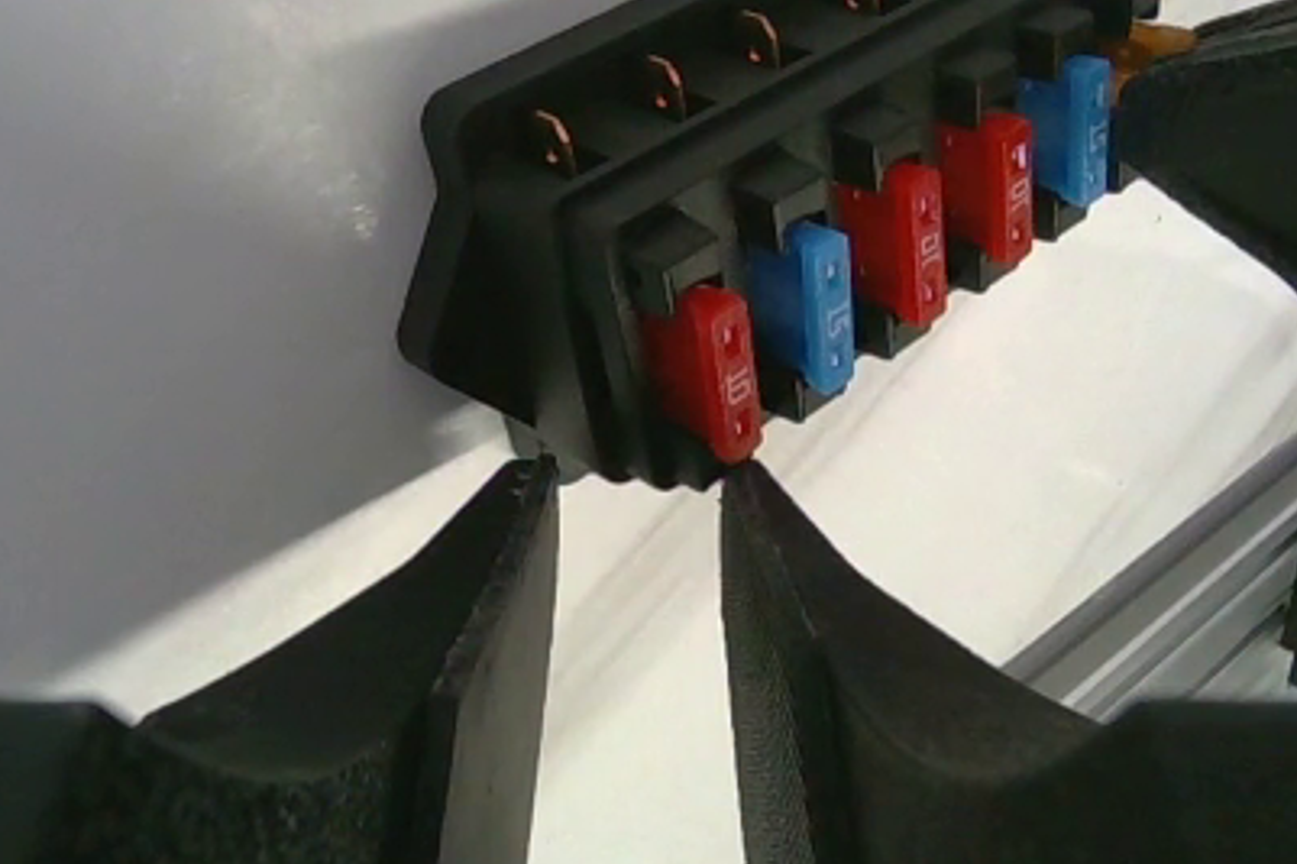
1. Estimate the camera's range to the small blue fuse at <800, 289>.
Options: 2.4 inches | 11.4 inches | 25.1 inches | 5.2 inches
5.2 inches
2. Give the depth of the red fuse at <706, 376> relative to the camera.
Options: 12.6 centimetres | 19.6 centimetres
12.6 centimetres
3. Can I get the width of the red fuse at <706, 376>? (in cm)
1.0 centimetres.
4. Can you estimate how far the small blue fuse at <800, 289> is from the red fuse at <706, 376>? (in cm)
1.4 centimetres.
